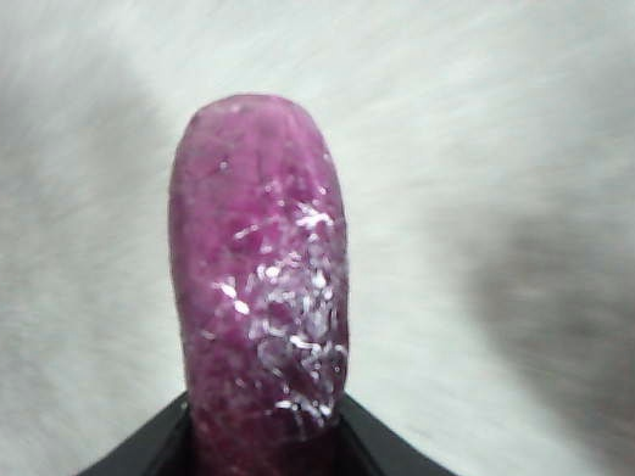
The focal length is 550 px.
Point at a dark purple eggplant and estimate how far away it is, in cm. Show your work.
Pixel: (255, 294)
Opposite edges: (182, 342), (347, 336)
Size in pixels = √((347 − 182)² + (342 − 336)²) = 165 px
Physical size ≈ 3.0 cm
Depth = focal length × physical size / size in pixels = 550 × 3.0 / 165 = 10.0 cm
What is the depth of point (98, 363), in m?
0.254
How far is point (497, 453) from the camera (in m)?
0.292
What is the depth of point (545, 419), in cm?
30.1
